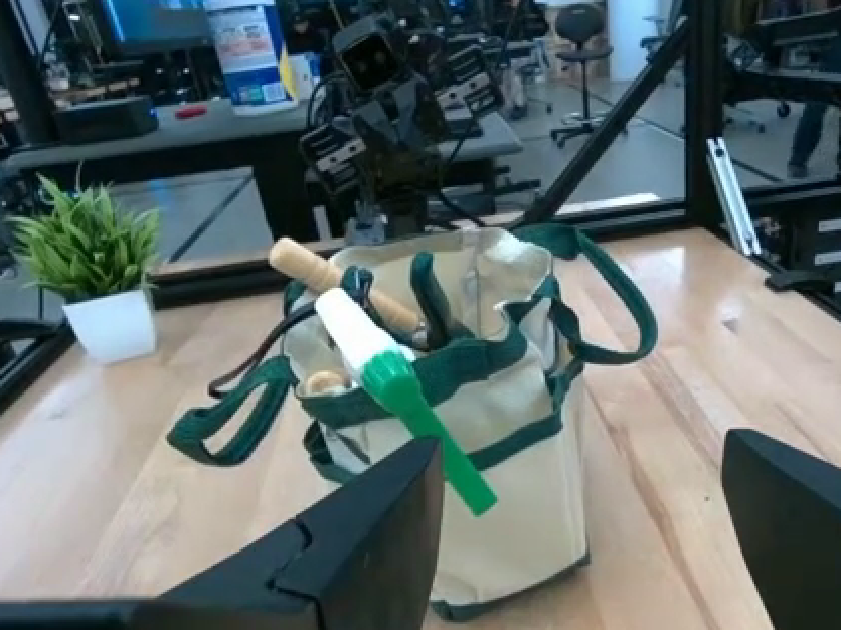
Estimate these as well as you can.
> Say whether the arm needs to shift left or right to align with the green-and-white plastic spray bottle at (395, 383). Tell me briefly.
Going by the photo, left.
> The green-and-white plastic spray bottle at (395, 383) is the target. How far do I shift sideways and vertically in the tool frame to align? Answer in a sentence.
The gripper should go 1.9 inches to the left and 1.0 inches down.
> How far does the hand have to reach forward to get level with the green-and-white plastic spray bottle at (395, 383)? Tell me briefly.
Looks like 3.3 inches.
